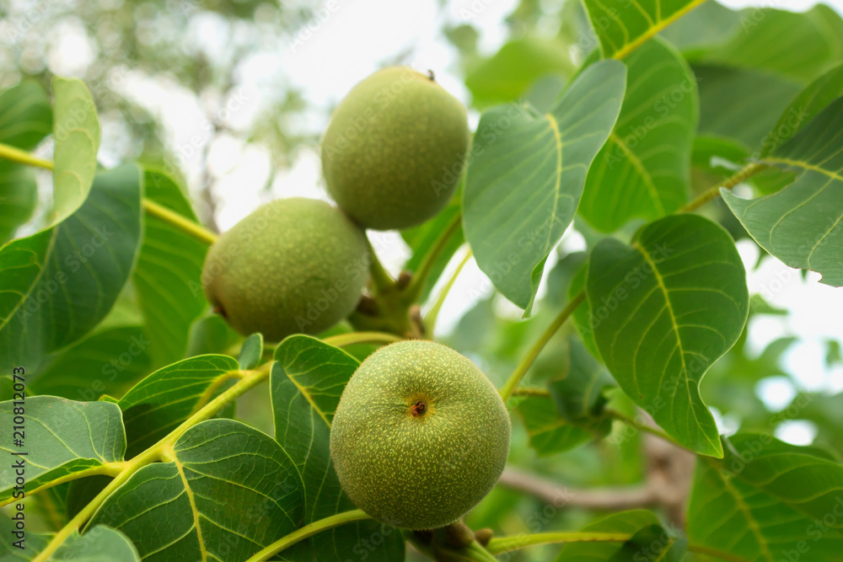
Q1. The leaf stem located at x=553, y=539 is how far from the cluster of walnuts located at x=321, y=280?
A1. roughly 92 mm

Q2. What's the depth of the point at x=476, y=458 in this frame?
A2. roughly 183 mm

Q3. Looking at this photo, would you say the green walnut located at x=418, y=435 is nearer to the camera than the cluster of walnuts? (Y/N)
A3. Y

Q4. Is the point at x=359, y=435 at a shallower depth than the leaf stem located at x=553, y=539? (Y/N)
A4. Y

